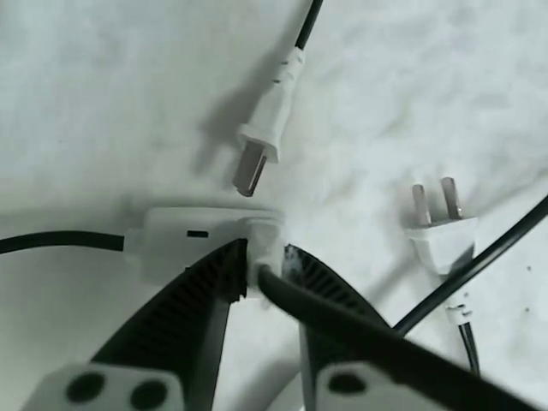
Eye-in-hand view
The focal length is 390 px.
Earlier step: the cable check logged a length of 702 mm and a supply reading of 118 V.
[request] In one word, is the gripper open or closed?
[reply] Closed
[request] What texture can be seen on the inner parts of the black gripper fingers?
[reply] Ribbed, with parallel ridges
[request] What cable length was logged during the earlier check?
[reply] The logged cable length was 702 mm.
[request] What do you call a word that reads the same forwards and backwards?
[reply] A palindrome
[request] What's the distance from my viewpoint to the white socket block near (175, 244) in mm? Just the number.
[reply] 141
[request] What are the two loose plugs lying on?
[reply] A pale, mottled surface
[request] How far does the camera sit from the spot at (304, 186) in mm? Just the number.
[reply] 151
